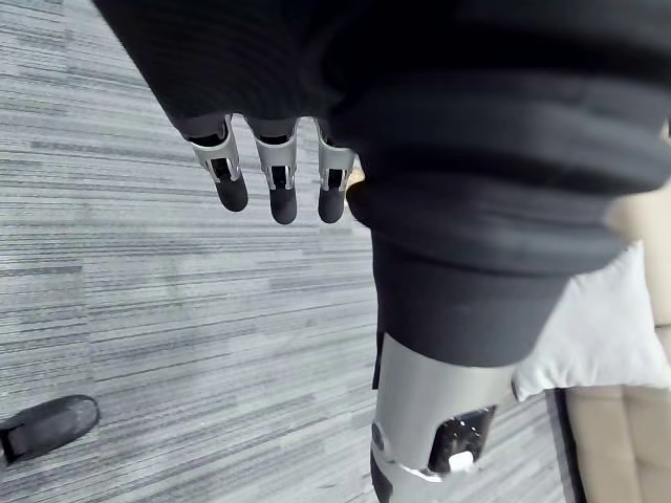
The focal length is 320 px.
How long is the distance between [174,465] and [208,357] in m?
0.177

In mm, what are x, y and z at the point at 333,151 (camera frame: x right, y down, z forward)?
(-5, -49, 142)

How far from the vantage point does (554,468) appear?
112.4 centimetres

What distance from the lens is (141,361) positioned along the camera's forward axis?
528 mm

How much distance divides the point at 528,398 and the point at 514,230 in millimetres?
1318

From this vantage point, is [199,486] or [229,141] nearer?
[229,141]

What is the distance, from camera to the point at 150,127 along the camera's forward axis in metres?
0.583

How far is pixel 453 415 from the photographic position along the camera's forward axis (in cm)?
7.2

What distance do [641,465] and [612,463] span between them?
8.8 cm

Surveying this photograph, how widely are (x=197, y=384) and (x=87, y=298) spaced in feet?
0.738

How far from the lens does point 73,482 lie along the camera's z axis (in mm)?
463

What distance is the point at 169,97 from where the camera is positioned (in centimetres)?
8.3

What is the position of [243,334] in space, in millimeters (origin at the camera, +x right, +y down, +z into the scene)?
(-195, 143, 618)

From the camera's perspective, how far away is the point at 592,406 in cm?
113.1

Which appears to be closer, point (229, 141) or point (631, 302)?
point (229, 141)

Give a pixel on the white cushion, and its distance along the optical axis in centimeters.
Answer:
(598,335), 95.6 centimeters

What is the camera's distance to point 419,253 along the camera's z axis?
0.198 ft

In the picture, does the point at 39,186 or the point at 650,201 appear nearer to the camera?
the point at 39,186
